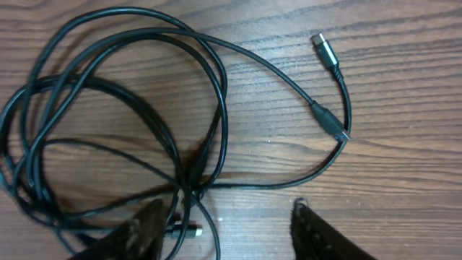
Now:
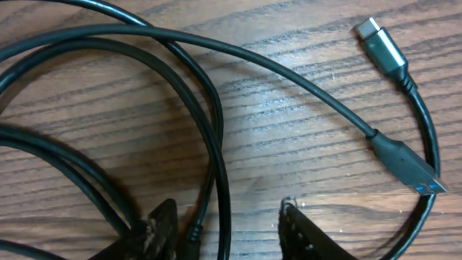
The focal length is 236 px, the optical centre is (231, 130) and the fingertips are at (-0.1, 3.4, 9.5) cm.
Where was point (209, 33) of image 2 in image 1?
[223, 32]
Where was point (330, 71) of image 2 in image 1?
[294, 63]
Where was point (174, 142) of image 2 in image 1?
[196, 97]
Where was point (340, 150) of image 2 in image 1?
[294, 111]
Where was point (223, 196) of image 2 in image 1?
[224, 130]
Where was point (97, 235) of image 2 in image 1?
[147, 147]
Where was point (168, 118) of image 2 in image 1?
[194, 82]
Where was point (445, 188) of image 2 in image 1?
[349, 138]
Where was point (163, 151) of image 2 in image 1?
[189, 102]
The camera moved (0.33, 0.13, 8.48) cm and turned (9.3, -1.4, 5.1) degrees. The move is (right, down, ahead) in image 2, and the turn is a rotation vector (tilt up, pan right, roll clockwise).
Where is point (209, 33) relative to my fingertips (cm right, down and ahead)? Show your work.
Same point in image 1: (223, 32)
Lens distortion: small
Corrected for the turn = (223, 32) rotated by (-9.3, 1.4, -5.1) degrees = (222, 75)
Parallax in y = 75 − 33 = 42 px
Pixels from centre = 75 − 130 = -55 px
Depth = (focal length × move down − pixels from centre × move ahead) ÷ parallax = (236 × 0.13 − (-55) × 8.48) ÷ 42 = (30.68 − (-466.4)) ÷ 42 = 497.08 ÷ 42 = 11.8 cm
Right of the camera = (x − centre x) × depth ÷ focal length = (209 − 231) × 11.8 ÷ 236 = -1.1 cm
Down from the camera = (y − centre y) × depth ÷ focal length = (33 − 130) × 11.8 ÷ 236 = -4.9 cm
From the fingertips = (right, down, depth) − fingertips = (-1.1, -4.9, 11.8) − (-0.1, 3.4, 9.5) = (-1.0, -8.3, 2.3) cm
If I closed now, would that point be between the fingertips? no
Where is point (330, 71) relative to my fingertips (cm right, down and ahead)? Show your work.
Same point in image 1: (294, 63)
Lens distortion: small
Corrected for the turn = (294, 63) rotated by (-9.3, 1.4, -5.1) degrees = (294, 97)
Parallax in x = 294 − 330 = -36 px
Pixels from centre = 294 − 231 = 63 px
Depth = (focal length × move right − pixels from centre × move ahead) ÷ parallax = (236 × 0.33 − 63 × 8.48) ÷ (-36) = (77.88 − 534.24) ÷ (-36) = -456.36 ÷ (-36) = 12.7 cm
Right of the camera = (x − centre x) × depth ÷ focal length = (330 − 231) × 12.7 ÷ 236 = 5.3 cm
Down from the camera = (y − centre y) × depth ÷ focal length = (71 − 130) × 12.7 ÷ 236 = -3.2 cm
From the fingertips = (right, down, depth) − fingertips = (5.3, -3.2, 12.7) − (-0.1, 3.4, 9.5) = (5.4, -6.6, 3.2) cm
If I closed now, would that point be between the fingertips? no
